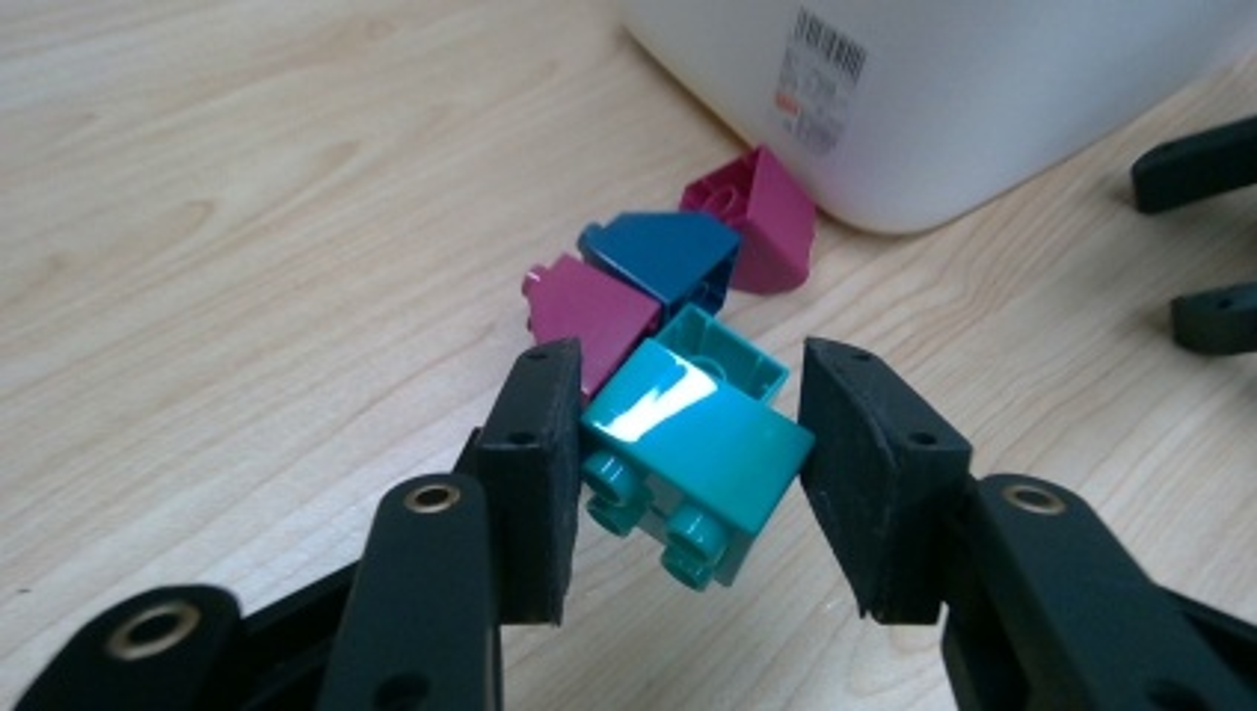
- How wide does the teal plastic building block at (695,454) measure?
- Around 26 millimetres, I'd say.
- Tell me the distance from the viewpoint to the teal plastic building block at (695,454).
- The camera is 81 millimetres from the teal plastic building block at (695,454).
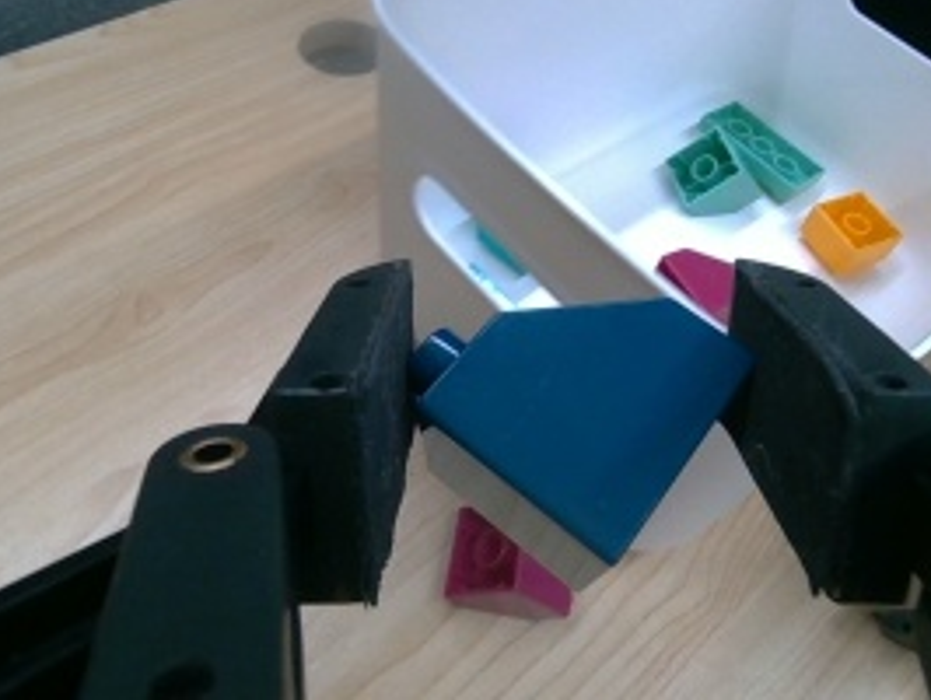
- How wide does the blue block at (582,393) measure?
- Around 28 millimetres, I'd say.
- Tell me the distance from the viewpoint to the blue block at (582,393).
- The camera is 91 millimetres from the blue block at (582,393).
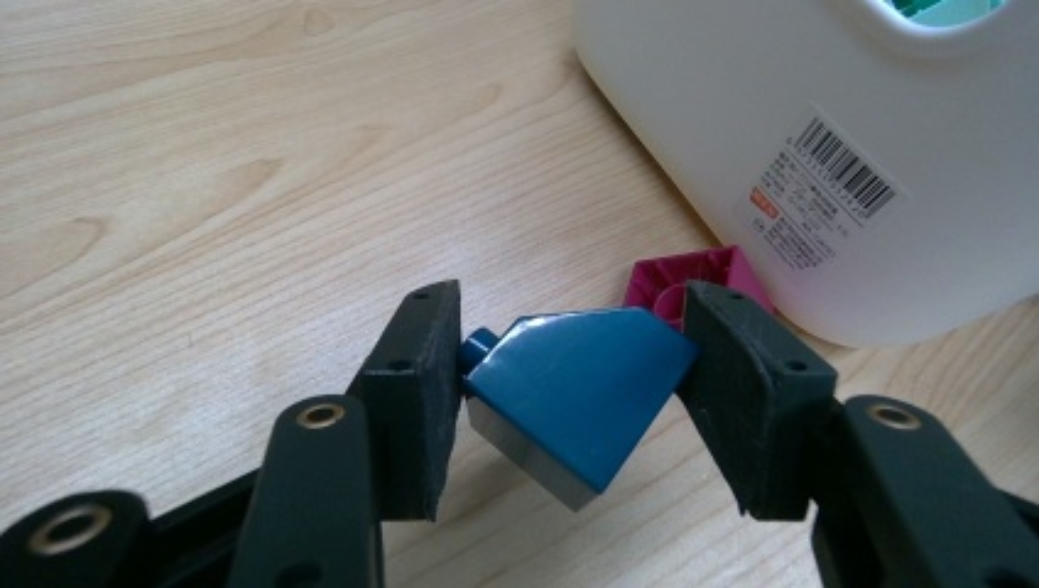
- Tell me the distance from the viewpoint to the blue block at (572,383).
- The camera is 88 millimetres from the blue block at (572,383).
